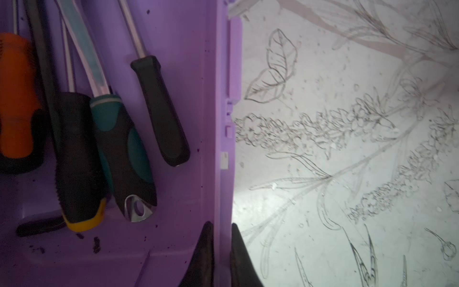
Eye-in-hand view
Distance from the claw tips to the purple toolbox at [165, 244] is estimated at 0.07 m.
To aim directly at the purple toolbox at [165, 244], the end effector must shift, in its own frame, down.
